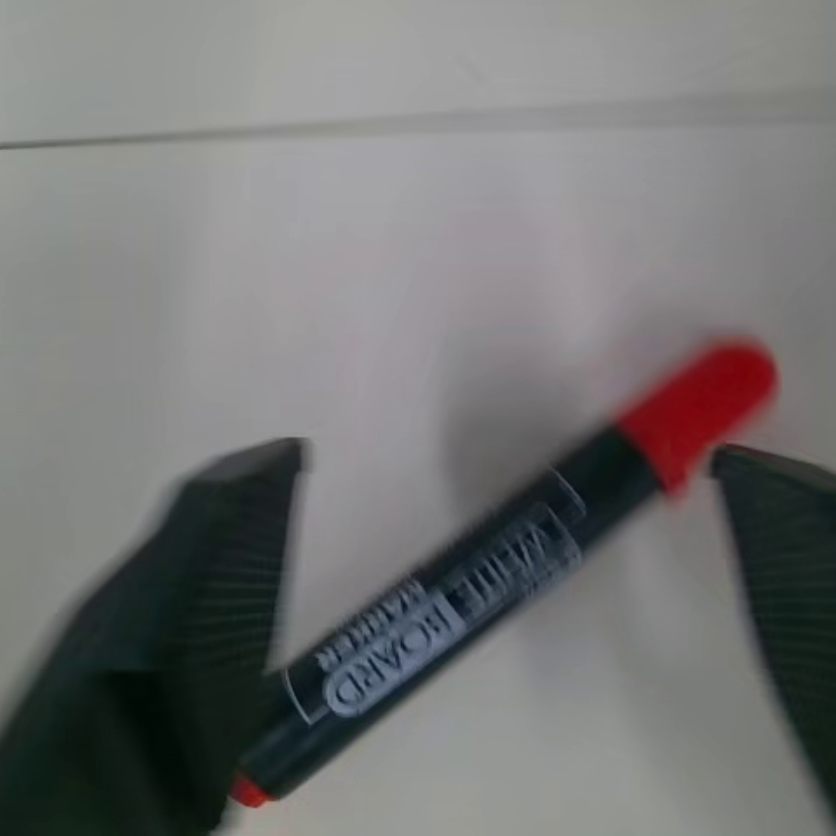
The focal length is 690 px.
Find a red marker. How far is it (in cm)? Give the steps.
Position in the image: (500, 580)
Edge pixels: (464, 535), (522, 609)
Apparent size = sqrt((522 - 464)**2 + (609 - 535)**2) = 94 px
Actual size ~ 1.6 cm
Distance from the camera = focal length * actual size / apparent size = 690 * 1.6 / 94 = 11.7 cm
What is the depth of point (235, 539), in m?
0.073
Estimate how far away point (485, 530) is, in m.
0.118
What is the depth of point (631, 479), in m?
0.117
